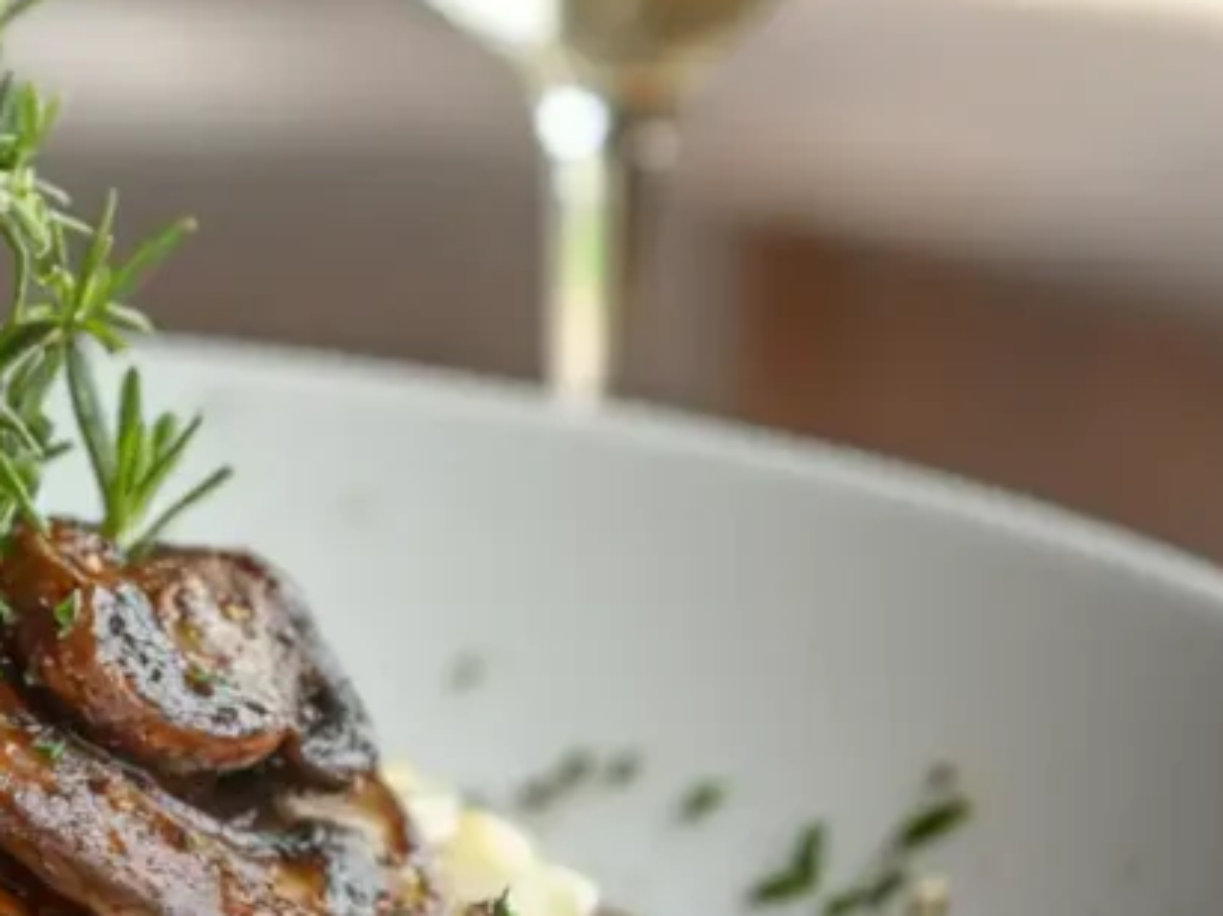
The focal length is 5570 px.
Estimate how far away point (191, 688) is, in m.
0.409
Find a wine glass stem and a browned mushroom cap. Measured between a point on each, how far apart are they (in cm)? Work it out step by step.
Wine glass stem: pixel (590, 230), depth ≈ 56.0 cm
Browned mushroom cap: pixel (191, 860), depth ≈ 39.8 cm
Difference across the image ≈ 7.3 cm
Depth difference = 56.0 - 39.8 = 16.2 cm
Total distance = √(difference across the image² + depth difference²) = √(7.3² + 16.2²) = 17.8 cm
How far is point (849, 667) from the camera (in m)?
0.488
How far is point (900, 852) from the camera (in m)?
0.473
